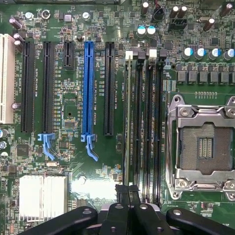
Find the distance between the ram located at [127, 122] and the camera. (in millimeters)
188 millimetres.
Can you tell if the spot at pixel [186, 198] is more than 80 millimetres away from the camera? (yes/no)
Yes.
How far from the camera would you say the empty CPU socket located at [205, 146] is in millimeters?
186 millimetres.
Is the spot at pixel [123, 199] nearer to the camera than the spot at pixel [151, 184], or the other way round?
The spot at pixel [123, 199].
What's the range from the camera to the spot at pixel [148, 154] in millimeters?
189 millimetres.
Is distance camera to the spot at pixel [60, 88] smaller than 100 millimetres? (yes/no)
No.
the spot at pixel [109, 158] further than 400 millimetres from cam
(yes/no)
No.
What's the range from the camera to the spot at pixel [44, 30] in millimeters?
196 millimetres.
